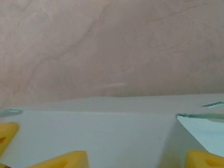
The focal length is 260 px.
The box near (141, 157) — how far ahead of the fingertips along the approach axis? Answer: about 0.6cm
